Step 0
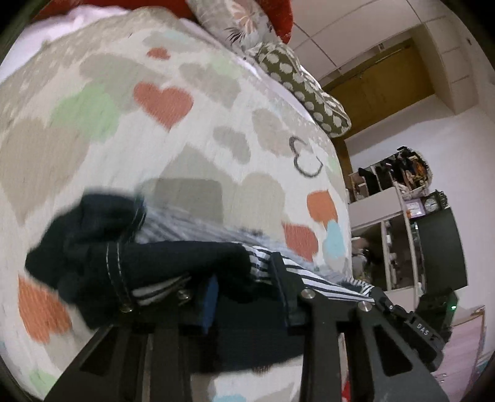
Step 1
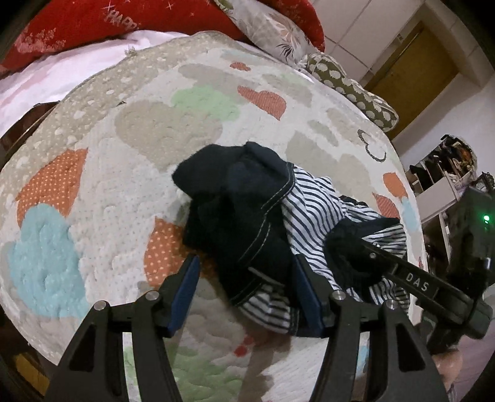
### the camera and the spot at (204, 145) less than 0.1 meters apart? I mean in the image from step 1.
no

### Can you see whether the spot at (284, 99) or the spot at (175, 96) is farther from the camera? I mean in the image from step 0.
Comparing the spot at (175, 96) and the spot at (284, 99), the more distant object is the spot at (284, 99).

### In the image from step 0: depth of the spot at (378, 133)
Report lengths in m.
The spot at (378, 133) has a depth from the camera of 2.251 meters.

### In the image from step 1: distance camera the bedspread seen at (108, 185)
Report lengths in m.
The bedspread seen at (108, 185) lies at roughly 0.128 meters from the camera.

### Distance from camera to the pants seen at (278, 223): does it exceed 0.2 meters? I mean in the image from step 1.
no

